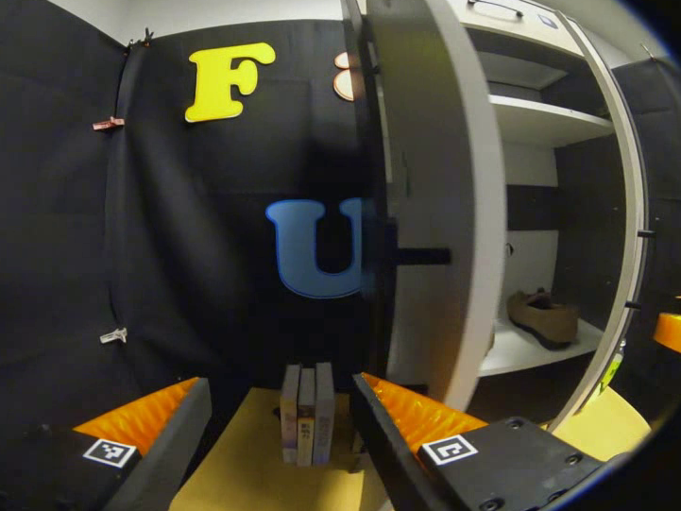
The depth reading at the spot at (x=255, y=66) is seven hundred forty-three millimetres.
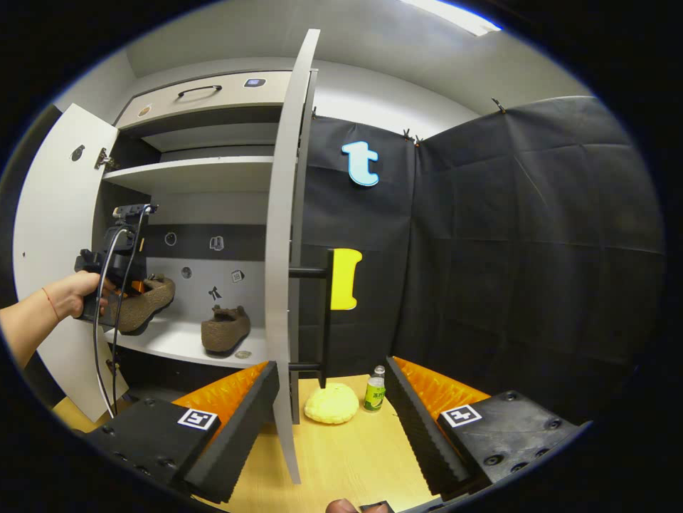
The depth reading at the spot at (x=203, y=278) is six hundred twenty millimetres.
